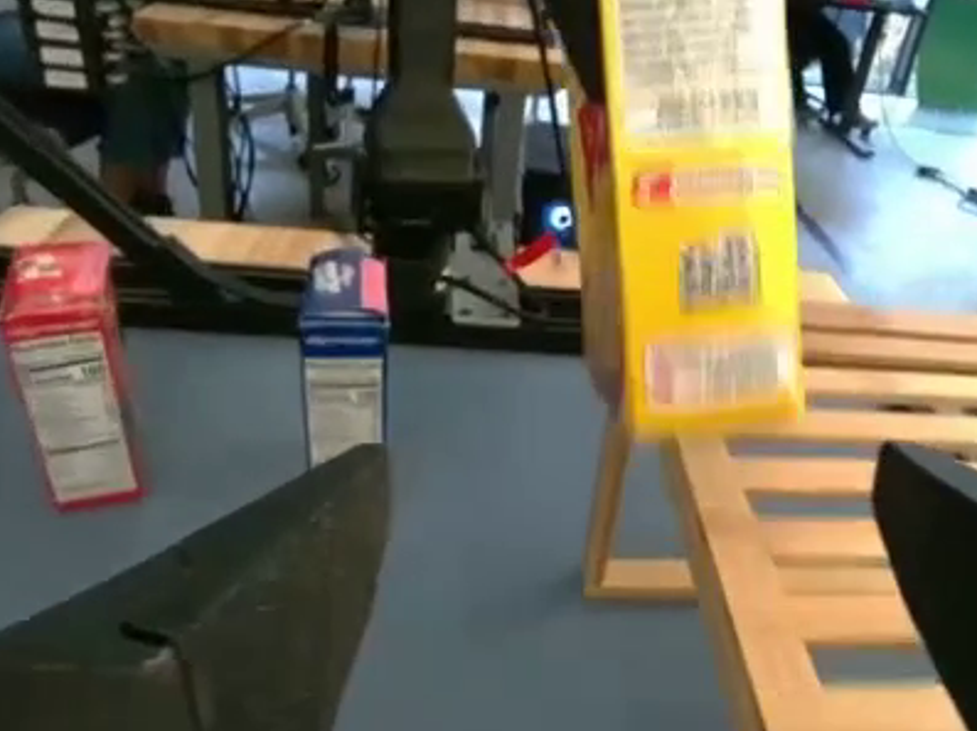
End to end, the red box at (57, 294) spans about 13.4 cm.
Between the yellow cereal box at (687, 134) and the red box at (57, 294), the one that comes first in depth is the yellow cereal box.
